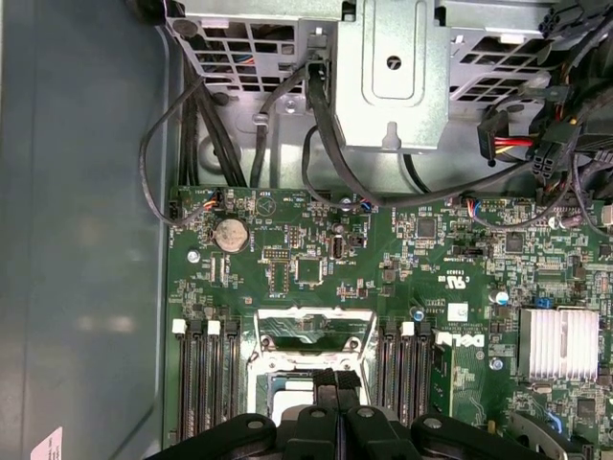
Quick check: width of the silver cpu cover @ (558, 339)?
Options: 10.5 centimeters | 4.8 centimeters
4.8 centimeters
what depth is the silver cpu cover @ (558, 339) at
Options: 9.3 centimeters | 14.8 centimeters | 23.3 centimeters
23.3 centimeters
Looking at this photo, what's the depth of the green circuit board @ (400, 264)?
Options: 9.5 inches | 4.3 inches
9.5 inches
